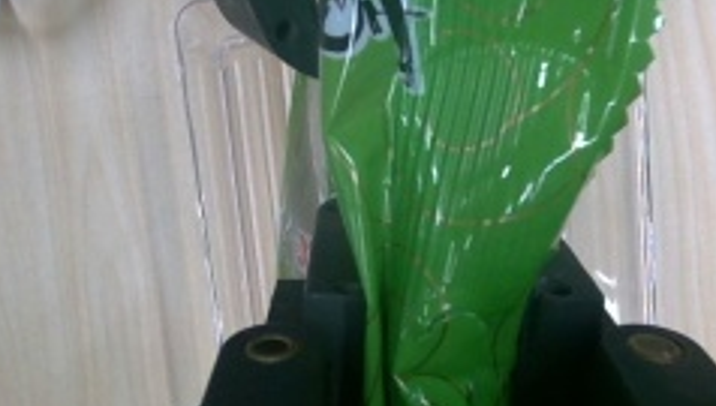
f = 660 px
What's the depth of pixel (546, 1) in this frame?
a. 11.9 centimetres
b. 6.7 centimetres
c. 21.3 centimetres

b

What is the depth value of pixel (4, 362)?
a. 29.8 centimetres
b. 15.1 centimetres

a

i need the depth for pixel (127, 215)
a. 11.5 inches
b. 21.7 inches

a

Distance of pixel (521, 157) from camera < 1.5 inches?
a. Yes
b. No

b

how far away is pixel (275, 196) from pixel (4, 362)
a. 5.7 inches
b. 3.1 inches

a

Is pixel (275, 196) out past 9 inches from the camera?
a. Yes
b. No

a

